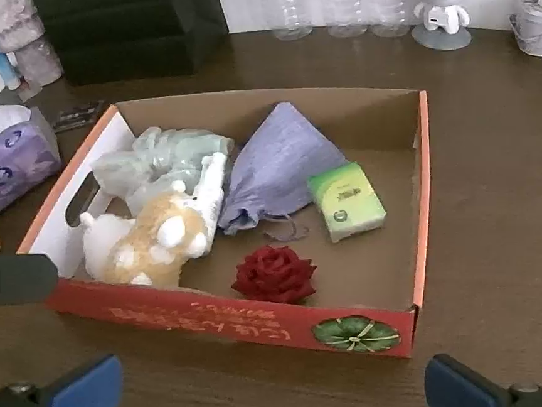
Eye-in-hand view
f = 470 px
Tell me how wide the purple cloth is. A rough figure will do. 77mm
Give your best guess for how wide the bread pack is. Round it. I can't answer that: there isn't a bread pack in the photo.
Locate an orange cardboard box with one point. [423, 195]
